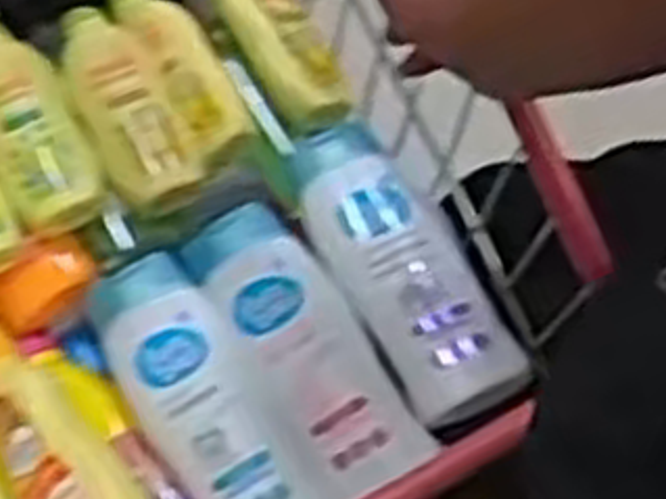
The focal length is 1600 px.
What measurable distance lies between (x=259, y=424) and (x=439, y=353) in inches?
3.86

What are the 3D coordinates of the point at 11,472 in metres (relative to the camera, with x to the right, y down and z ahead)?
(-0.161, 0.113, 0.795)

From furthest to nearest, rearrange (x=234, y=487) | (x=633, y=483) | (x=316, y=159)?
1. (x=316, y=159)
2. (x=234, y=487)
3. (x=633, y=483)

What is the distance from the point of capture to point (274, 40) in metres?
0.894

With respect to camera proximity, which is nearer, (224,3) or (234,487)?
(234,487)

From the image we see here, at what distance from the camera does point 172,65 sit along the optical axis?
0.897 m

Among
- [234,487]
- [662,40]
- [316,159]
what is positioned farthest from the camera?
[316,159]

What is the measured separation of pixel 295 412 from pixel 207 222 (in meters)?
0.132

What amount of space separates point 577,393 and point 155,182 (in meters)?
0.389

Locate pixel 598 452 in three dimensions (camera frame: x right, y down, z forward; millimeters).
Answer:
(79, 61, 506)

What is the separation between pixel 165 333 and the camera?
2.676ft

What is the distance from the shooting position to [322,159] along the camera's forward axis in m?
0.869

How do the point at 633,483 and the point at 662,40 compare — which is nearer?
the point at 633,483

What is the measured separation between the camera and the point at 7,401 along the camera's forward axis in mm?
808

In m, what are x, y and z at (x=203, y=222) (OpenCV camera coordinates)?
(-0.071, -0.015, 0.886)

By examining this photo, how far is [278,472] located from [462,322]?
123 mm

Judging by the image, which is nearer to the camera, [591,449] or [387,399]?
[591,449]

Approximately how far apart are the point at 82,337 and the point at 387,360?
0.182 meters

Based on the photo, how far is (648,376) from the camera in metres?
0.514

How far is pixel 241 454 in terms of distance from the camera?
31.15 inches

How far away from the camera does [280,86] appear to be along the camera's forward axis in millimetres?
896

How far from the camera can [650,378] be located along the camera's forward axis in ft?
1.684
